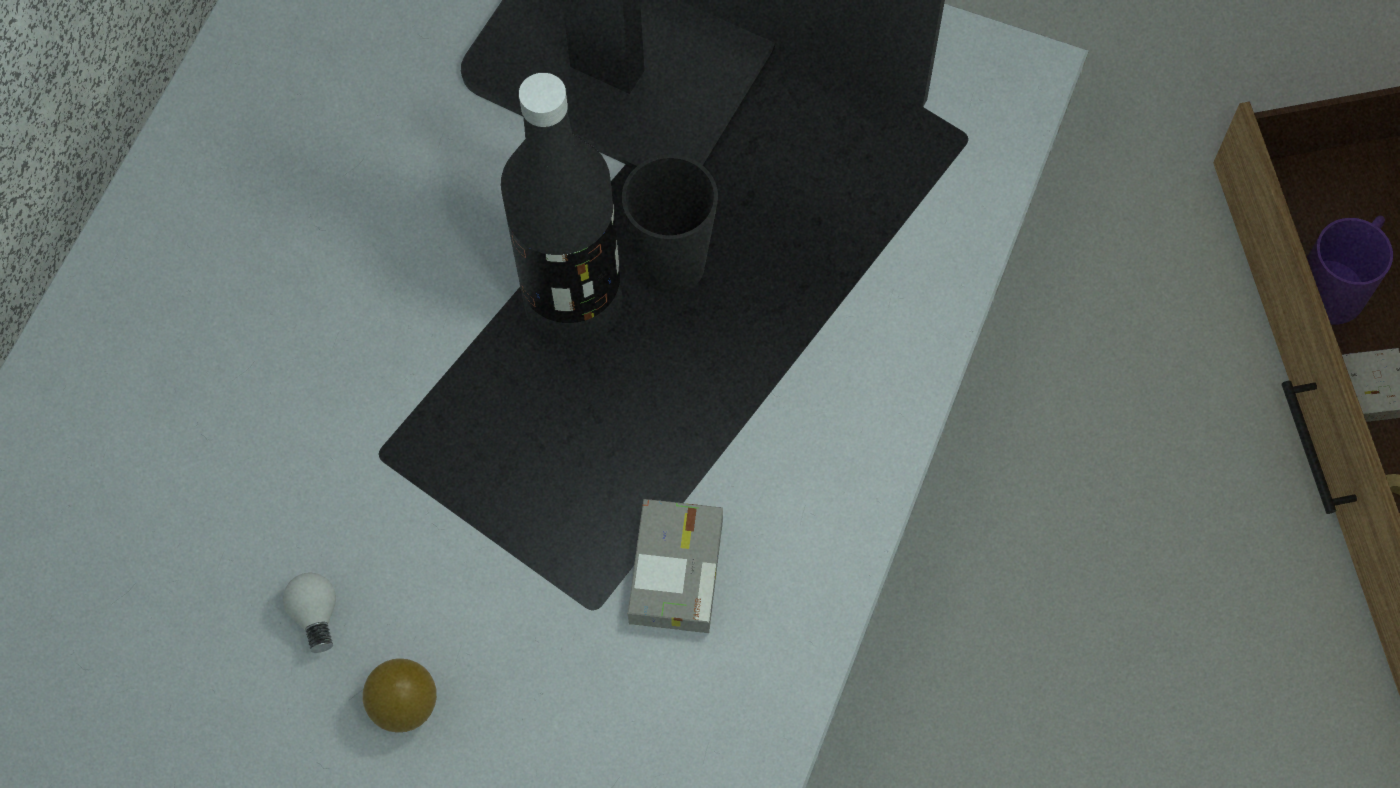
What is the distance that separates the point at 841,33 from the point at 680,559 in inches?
15.56

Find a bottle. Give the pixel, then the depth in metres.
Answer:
[561, 221], 1.376 metres

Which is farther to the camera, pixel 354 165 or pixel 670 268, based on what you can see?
pixel 354 165

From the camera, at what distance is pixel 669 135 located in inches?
63.54

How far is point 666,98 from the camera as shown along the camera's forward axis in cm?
162.8

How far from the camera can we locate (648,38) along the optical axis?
1.651 meters

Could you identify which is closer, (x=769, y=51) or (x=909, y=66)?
(x=909, y=66)

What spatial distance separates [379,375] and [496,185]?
0.606ft

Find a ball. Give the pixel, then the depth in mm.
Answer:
(399,695), 1391 mm

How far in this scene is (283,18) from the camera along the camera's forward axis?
167.4 cm

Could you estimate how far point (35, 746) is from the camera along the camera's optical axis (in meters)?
1.431

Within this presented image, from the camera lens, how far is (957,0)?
248.6 cm

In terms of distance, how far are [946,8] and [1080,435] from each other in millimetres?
722

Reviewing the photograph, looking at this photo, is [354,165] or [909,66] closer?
[909,66]

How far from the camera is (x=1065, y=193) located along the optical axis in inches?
93.59

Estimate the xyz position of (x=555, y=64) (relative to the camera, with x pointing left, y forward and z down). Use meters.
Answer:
(0.117, 1.641, -0.268)

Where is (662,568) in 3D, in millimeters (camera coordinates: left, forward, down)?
(27, 1451, 125)

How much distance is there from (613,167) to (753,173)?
0.367 ft

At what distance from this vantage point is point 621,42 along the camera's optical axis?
1.565m
